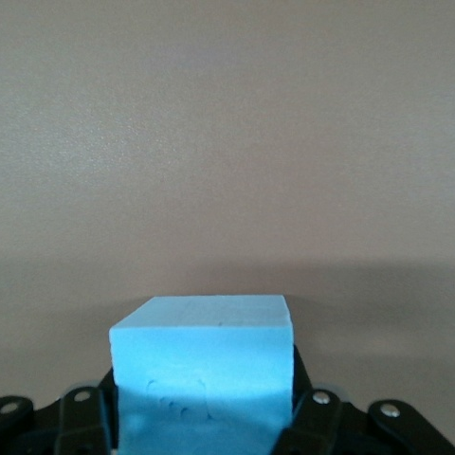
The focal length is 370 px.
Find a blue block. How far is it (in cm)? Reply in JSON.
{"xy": [204, 364], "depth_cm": 11.8}
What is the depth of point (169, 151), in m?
0.174
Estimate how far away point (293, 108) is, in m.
0.173
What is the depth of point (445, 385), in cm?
17.7
